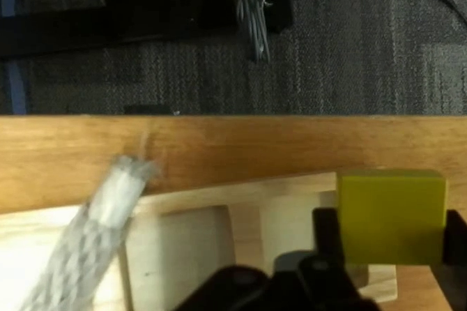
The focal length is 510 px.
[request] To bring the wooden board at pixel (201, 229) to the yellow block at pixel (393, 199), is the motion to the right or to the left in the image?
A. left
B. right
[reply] B
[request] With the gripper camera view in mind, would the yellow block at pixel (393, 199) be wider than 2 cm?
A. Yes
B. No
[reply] A
